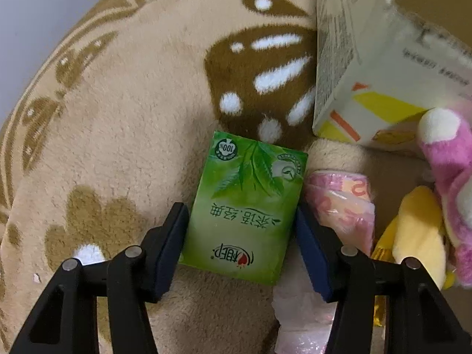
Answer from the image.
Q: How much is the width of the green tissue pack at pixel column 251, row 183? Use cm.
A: Roughly 4.9cm.
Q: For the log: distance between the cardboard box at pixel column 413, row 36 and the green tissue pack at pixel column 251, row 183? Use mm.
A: Roughly 94mm.
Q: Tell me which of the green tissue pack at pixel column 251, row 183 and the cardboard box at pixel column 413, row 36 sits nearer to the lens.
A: The cardboard box.
